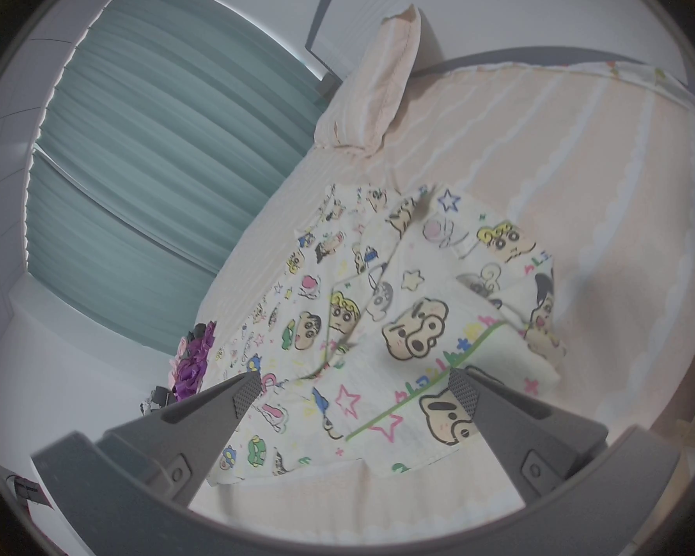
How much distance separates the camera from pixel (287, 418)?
I'd estimate 20.7 centimeters.

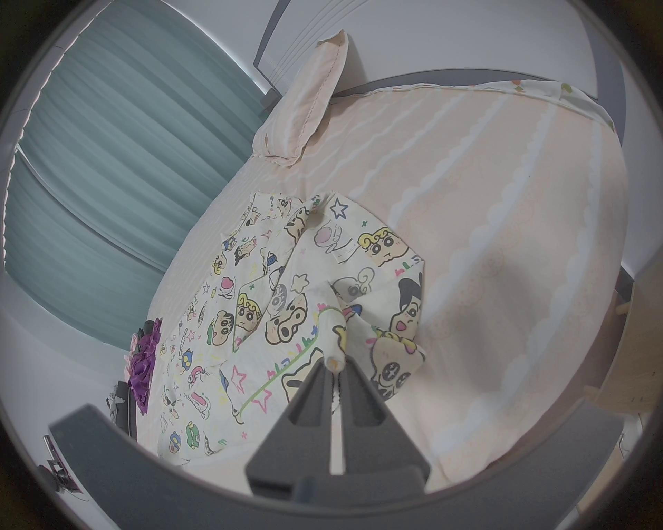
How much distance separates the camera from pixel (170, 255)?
I'd estimate 128.2 centimeters.

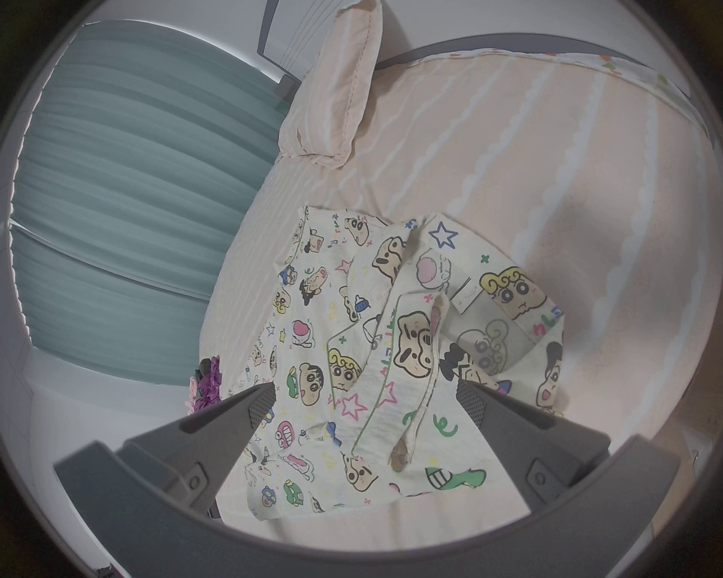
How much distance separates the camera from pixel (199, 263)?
I'd estimate 126.2 centimeters.

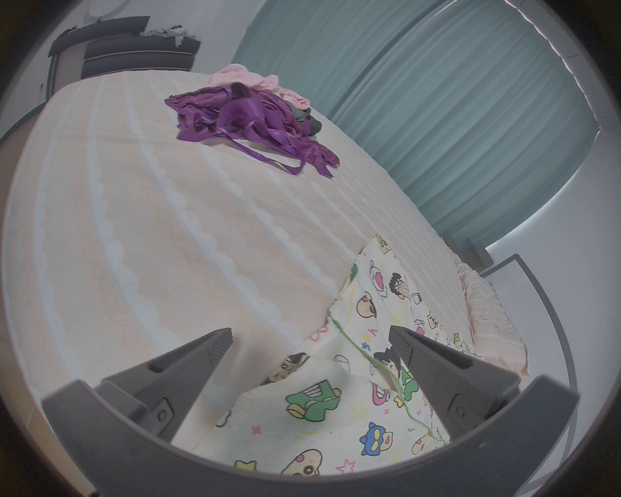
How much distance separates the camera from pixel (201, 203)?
I'd estimate 15.8 centimeters.

